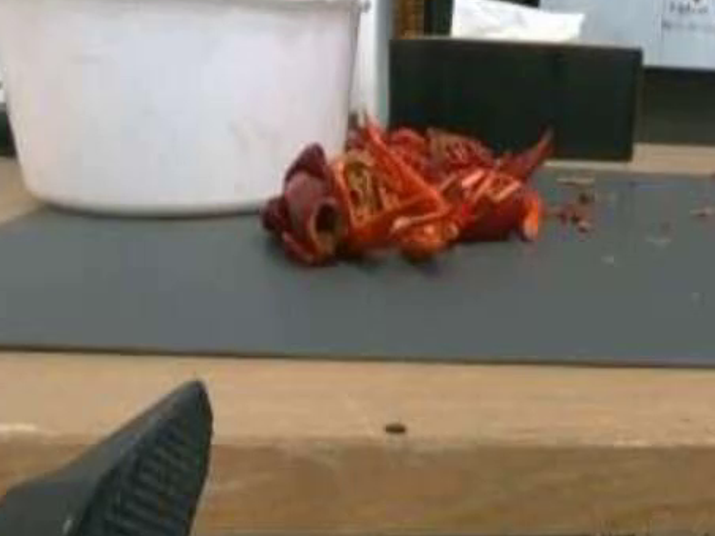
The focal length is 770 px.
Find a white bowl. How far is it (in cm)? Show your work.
Position in the image: (163, 94)
Edge pixels: (5, 91), (348, 101)
Size in the image = √((348 - 5)² + (101 - 91)²) = 343 px
Real size ≈ 17.9 cm
Depth = focal length × real size / size in the image = 770 × 17.9 / 343 = 40.2 cm
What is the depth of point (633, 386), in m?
0.24
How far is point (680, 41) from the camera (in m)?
2.59
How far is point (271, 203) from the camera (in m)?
0.36
